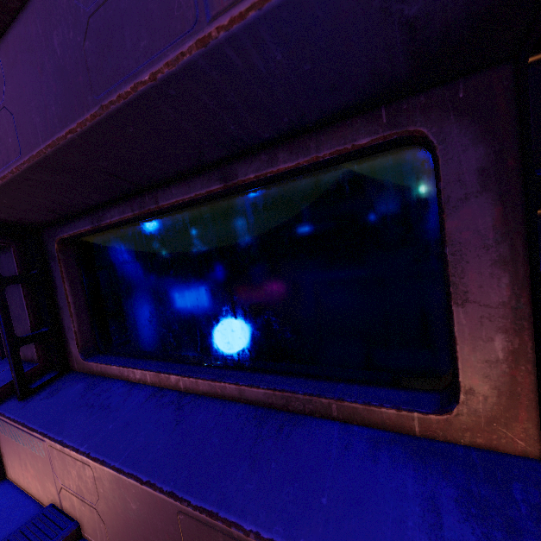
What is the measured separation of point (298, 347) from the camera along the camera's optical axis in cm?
163

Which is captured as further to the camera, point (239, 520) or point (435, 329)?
point (435, 329)

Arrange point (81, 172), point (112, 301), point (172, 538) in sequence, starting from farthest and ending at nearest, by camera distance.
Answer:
point (112, 301) → point (81, 172) → point (172, 538)

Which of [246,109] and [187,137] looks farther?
[187,137]

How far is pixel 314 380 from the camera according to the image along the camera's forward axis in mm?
1566

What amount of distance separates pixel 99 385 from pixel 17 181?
1.64 meters

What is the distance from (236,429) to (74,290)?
2.12m

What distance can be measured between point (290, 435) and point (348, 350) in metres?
0.52

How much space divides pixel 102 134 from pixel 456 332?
66.9 inches

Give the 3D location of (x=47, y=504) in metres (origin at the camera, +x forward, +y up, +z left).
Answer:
(2.09, -1.77, 1.69)

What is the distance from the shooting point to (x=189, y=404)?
70.7 inches

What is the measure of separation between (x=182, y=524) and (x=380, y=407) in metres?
1.04

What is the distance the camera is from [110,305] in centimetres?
253

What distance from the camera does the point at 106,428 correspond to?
1803 mm

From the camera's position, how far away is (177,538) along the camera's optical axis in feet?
4.21

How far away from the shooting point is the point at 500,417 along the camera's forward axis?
1.04 metres

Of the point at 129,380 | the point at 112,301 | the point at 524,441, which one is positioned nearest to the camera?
the point at 524,441

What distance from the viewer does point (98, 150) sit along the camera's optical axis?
135cm

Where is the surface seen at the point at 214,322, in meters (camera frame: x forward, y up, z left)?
(1.93, -0.36, 0.39)

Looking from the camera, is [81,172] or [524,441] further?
[81,172]

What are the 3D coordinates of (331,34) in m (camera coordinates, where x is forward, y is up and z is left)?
(0.80, 0.68, -0.18)

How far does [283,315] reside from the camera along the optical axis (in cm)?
165

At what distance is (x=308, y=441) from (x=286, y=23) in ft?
5.28
